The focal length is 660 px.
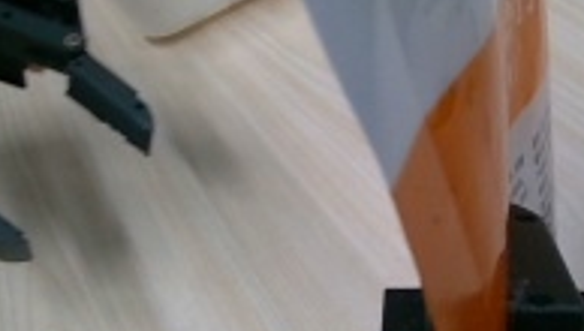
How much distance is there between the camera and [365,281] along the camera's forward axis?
247 millimetres

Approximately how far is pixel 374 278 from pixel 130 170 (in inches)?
5.80

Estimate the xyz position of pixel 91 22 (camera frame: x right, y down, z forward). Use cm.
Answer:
(-12.5, -9.1, 45.7)

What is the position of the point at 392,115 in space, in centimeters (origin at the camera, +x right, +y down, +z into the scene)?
(0.8, -0.4, 5.1)

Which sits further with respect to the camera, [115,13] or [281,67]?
[115,13]

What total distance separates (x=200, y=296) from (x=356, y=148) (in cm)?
9.3

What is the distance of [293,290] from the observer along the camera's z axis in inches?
10.03

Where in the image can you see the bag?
(438, 67)

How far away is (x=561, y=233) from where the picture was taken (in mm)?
231

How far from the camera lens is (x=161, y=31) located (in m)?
0.403

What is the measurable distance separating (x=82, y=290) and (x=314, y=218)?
0.101 metres

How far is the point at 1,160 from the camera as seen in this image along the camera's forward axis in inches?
14.82

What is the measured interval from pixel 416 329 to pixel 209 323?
0.598ft

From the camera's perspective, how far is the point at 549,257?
0.267ft

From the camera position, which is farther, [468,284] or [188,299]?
[188,299]

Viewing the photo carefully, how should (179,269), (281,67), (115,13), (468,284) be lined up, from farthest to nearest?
(115,13)
(281,67)
(179,269)
(468,284)

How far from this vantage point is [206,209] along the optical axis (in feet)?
0.990

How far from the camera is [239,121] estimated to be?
1.110ft
